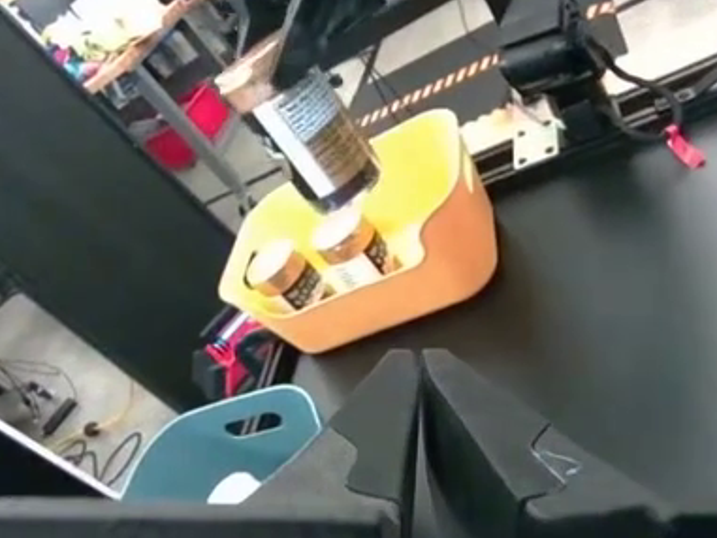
Query: What's the distance to pixel (74, 190) from the camera position (metres)? Round it.
Result: 1.73
Query: What's the distance from my viewpoint to pixel (670, 412) (metres)? Round it.
Result: 0.41
Query: Estimate the distance between the camera and pixel (128, 25). [metres] Round it.
Result: 3.20
Query: Using depth, how far is pixel (74, 190) from pixel (23, 495) (metres)? Round it.
Result: 0.84
